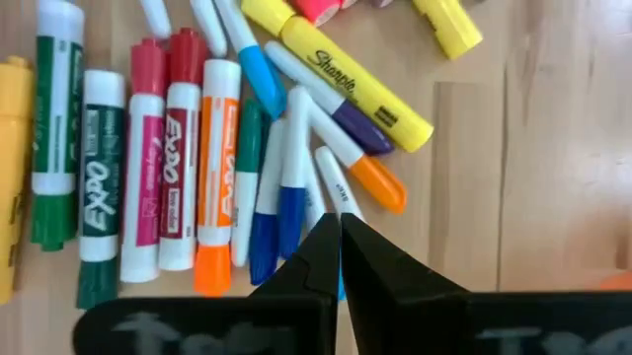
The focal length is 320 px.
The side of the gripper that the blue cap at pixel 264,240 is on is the left.
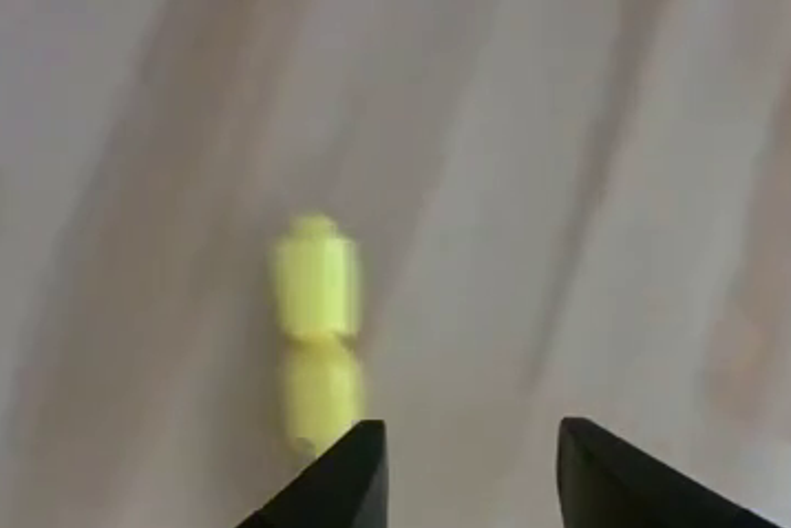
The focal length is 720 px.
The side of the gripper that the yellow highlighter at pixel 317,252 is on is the left.
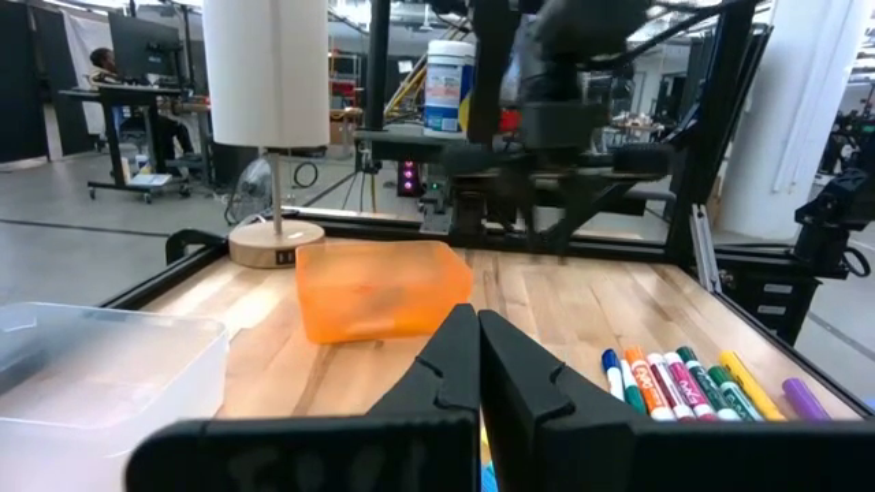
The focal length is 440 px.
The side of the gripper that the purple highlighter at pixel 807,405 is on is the right.
